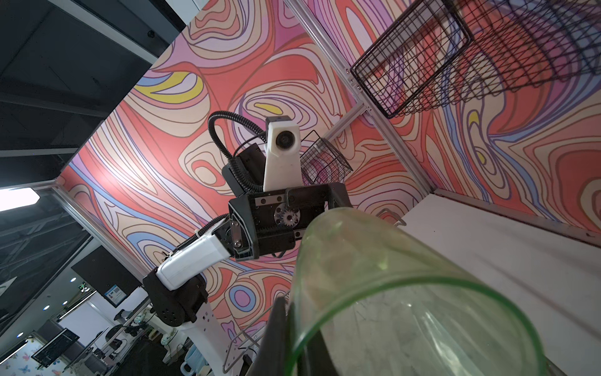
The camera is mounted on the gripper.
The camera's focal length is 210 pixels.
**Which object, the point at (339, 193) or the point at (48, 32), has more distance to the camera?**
point at (48, 32)

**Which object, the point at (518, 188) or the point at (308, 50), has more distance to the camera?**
point at (308, 50)

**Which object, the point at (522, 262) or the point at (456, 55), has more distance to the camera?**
point at (522, 262)

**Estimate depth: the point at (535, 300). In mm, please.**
344

